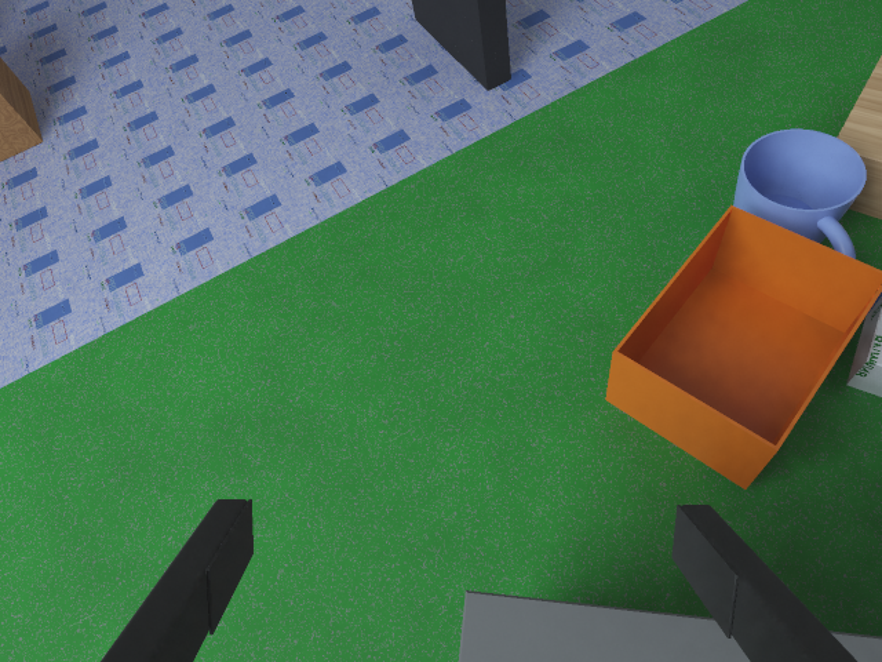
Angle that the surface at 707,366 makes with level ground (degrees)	0
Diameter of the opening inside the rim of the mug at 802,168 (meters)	0.069
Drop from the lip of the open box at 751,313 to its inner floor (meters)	0.062
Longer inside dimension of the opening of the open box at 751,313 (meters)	0.127
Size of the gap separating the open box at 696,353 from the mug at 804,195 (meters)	0.007
